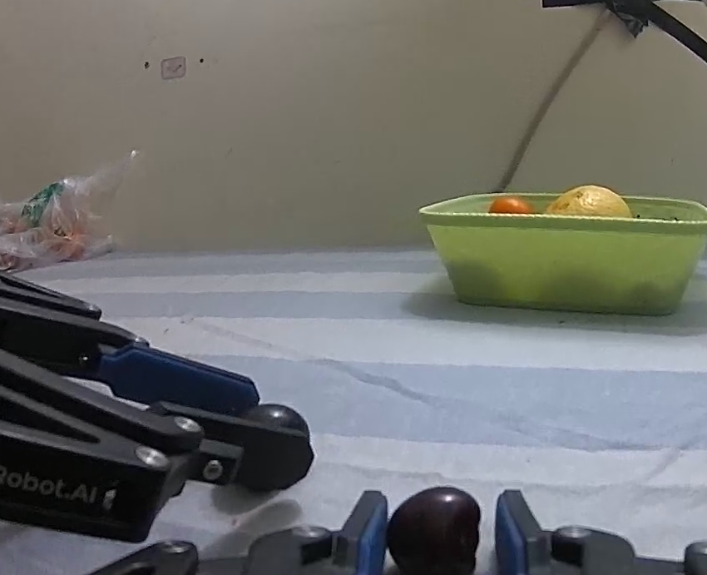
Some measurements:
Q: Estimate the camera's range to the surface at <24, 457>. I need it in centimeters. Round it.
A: ~10 centimetres.
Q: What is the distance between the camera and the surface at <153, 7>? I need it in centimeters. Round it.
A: ~66 centimetres.
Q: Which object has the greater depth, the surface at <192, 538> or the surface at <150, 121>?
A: The surface at <150, 121>.
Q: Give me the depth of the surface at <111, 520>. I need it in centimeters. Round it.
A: ~11 centimetres.
